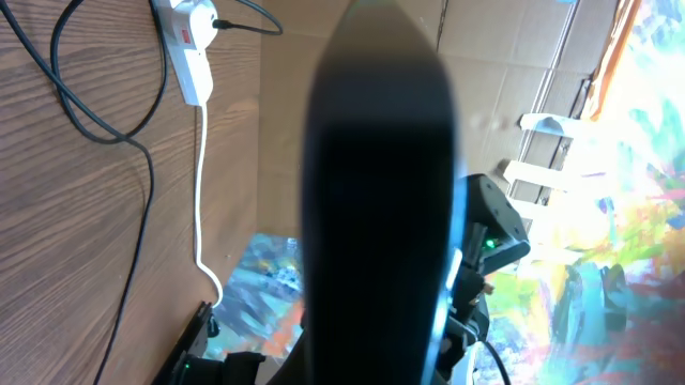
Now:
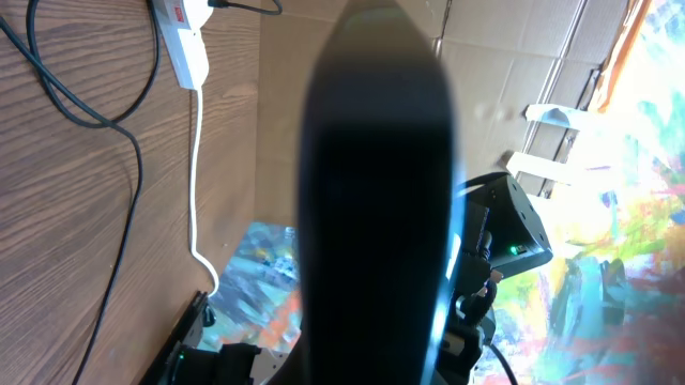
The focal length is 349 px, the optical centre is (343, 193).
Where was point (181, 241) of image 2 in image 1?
[186, 252]
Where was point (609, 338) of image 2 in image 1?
[613, 345]
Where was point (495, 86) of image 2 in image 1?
[489, 96]
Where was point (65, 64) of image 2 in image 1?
[83, 85]
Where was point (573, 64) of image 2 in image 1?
[564, 75]
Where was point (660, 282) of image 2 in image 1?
[661, 287]
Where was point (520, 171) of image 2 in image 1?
[517, 179]
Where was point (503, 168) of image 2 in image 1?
[499, 176]
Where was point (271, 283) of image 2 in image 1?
[273, 295]
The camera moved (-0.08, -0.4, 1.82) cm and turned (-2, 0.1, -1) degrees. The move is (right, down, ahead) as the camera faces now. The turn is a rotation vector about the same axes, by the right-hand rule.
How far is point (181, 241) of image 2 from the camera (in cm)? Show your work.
In image 1: (186, 252)
Lens distortion: small
Without the rotation = (186, 252) rotated by (2, -0.1, 1) degrees = (185, 237)
Parallax in x = 185 − 181 = 4 px, too small to triangulate
Estimated depth ≈ 59.3 cm
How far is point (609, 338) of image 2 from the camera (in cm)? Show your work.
In image 1: (613, 345)
Lens distortion: small
Without the rotation = (613, 345) rotated by (2, -0.1, 1) degrees = (606, 335)
Parallax in x = 606 − 609 = -3 px, too small to triangulate
Estimated depth ≈ 119.3 cm
